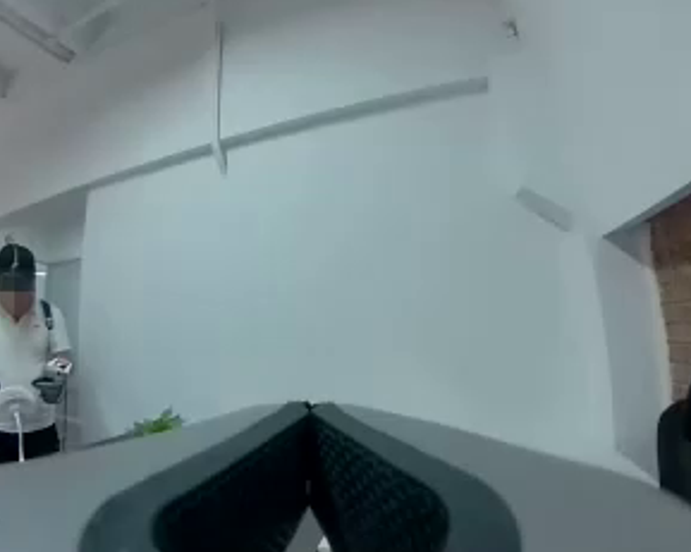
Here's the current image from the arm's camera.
Checking: how far is the spot at 500,261 from my camera right now?
=> ~1.28 m.
Who's farther from the camera here, the spot at 493,276 or the spot at 75,223?
=> The spot at 75,223.
Need depth of the spot at 453,120 from the camera.
=> ~1.37 m.
Which one is less deep in the scene, the spot at 450,77 or the spot at 161,103?
=> The spot at 450,77.
The spot at 144,185 is how far from the spot at 453,120?
=> ~1.60 m.
